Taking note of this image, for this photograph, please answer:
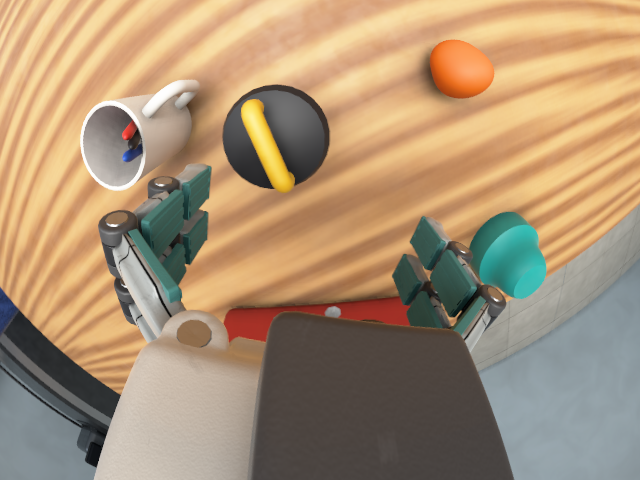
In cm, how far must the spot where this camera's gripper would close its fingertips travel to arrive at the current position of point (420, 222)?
6.3

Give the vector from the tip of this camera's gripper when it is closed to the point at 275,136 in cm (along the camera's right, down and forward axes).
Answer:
(-2.3, -5.7, 0.5)

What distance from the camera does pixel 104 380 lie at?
63.3cm

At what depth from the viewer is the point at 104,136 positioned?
174mm

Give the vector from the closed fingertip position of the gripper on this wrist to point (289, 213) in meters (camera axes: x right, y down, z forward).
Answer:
(-0.030, -0.022, 0.149)

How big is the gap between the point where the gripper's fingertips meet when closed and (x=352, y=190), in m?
0.148

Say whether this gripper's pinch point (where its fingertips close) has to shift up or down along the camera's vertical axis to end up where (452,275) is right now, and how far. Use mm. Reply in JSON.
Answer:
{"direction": "down", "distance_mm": 24}

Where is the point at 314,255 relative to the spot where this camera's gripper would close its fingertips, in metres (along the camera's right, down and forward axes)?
(-0.002, 0.027, 0.182)

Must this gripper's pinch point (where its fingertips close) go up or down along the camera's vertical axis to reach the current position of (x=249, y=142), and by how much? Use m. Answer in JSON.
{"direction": "up", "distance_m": 0.054}

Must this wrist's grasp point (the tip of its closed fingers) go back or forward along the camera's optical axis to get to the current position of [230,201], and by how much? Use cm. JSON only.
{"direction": "forward", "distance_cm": 13.8}

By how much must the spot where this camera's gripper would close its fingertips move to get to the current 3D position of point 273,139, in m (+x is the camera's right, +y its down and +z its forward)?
(-0.022, -0.049, -0.010)

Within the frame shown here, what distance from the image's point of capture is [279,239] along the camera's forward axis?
31.7cm

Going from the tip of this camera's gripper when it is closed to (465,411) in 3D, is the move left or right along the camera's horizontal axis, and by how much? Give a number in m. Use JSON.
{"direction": "right", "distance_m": 0.023}

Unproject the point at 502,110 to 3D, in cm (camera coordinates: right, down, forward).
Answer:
(21.0, -14.9, 22.7)

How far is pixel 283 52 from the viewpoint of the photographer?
0.667 feet

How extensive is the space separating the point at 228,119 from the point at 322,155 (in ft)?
0.220

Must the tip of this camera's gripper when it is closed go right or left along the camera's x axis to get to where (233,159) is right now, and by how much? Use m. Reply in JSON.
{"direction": "left", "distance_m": 0.054}

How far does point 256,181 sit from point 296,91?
0.067 metres

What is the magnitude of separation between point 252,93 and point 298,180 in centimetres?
6.7

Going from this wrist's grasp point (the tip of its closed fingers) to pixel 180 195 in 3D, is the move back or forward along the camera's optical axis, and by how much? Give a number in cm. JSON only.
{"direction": "back", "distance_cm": 5.2}
